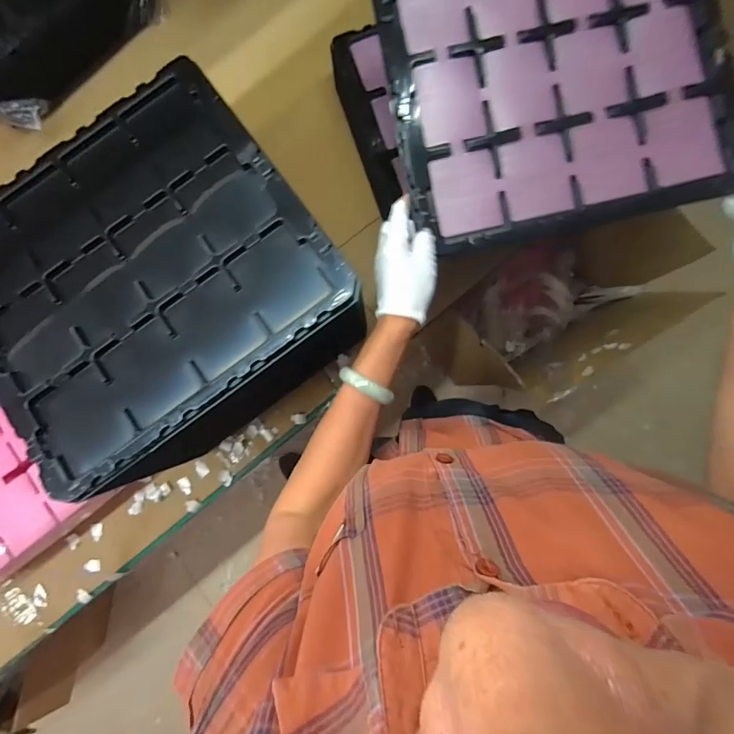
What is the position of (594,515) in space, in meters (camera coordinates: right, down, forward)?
(0.130, 0.084, 0.250)

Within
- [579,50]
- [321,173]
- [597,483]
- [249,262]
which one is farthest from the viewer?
[321,173]

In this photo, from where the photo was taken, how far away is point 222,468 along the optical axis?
0.699 m

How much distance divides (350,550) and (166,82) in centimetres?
51.0

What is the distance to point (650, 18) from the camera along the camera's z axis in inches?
17.93

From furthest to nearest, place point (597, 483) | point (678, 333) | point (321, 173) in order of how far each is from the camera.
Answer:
point (678, 333) > point (321, 173) > point (597, 483)

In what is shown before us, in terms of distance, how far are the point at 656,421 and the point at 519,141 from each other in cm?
127.3

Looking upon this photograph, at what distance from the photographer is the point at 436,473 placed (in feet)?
1.002

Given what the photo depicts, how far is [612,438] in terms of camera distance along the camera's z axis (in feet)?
5.198

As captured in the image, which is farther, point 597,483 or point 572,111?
point 572,111

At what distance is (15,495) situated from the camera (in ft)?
1.934

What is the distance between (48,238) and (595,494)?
0.566 metres

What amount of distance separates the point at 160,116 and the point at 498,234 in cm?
40.5

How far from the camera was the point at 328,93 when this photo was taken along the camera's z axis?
706 mm

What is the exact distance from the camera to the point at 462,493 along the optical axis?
0.945ft

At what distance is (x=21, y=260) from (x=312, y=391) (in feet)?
1.379

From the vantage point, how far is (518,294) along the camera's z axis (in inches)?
40.35

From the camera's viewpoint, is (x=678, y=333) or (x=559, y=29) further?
(x=678, y=333)

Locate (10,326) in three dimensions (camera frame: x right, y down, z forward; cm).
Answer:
(-39.0, -4.5, 42.1)

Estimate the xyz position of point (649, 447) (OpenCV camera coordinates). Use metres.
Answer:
(0.939, 0.260, 1.446)

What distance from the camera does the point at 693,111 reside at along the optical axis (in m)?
0.464

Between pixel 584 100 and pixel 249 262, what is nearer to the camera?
pixel 249 262

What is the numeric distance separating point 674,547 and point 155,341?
45.3 cm
